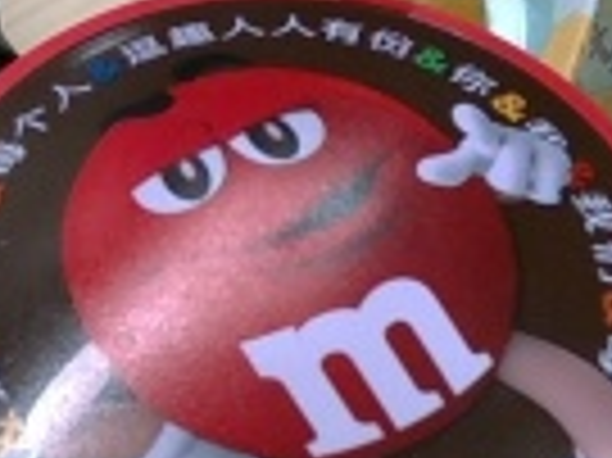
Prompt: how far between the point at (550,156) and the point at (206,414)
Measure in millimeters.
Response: 39 millimetres

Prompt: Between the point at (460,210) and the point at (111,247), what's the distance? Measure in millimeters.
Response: 29 millimetres

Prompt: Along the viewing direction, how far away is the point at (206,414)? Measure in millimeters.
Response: 73 millimetres

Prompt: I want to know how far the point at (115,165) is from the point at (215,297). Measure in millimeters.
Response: 16 millimetres

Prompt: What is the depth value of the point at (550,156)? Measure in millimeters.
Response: 89 millimetres

